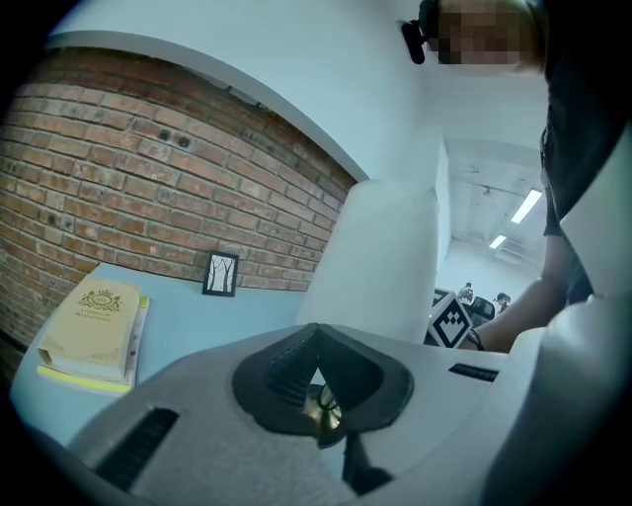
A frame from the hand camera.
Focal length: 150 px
Please report the distance between the lens and point (410, 149). (Unit: cm)
Answer: ~84.1 centimetres
I'd like the distance from the camera to point (276, 168). (Unit: cm)
Answer: ~52.7 centimetres
does point (309, 161) sit further than 150 centimetres away from the lens
Answer yes or no.
Answer: no
Is it the case that point (248, 257) is closer to the camera than point (315, 117)? Answer yes or no.
Answer: no
Check if point (271, 247) is closer to camera than point (186, 308). Answer yes or no.
Answer: no
